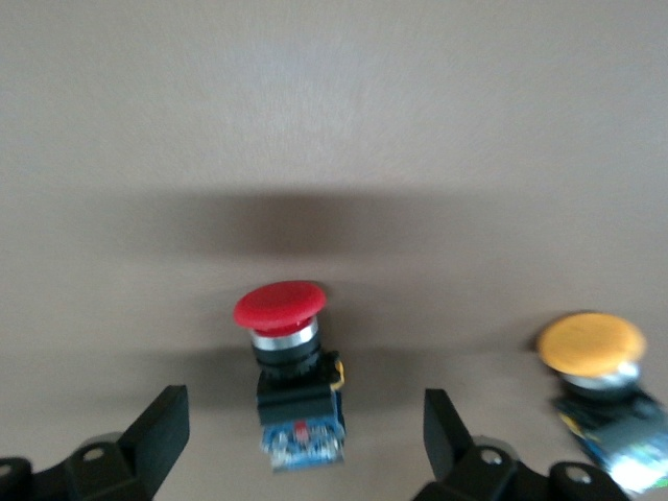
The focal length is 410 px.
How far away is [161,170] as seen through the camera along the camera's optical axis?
0.175 m

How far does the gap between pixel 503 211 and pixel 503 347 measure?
67mm

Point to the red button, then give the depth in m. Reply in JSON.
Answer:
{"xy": [279, 350], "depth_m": 0.165}

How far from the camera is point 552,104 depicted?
17.5 cm

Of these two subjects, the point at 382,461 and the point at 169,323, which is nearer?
the point at 169,323

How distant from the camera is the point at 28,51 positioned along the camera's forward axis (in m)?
0.163

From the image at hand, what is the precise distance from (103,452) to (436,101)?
17.1cm

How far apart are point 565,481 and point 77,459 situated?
0.120 m

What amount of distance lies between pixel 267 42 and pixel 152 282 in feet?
0.384

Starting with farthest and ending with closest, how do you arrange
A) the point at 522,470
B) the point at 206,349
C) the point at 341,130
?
the point at 206,349 → the point at 341,130 → the point at 522,470

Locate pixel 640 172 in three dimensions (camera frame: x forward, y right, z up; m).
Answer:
(0.182, 0.138, 0.036)

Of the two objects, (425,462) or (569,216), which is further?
(425,462)

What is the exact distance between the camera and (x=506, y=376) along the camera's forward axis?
0.202m

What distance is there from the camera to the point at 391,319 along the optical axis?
0.636 feet

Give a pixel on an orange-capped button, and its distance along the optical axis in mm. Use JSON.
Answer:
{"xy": [594, 360], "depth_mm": 170}

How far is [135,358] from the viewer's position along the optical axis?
0.633ft

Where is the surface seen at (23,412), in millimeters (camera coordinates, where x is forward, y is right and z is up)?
(197, -154, -79)

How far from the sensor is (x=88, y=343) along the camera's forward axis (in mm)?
190

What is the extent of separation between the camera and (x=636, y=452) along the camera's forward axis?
179 mm
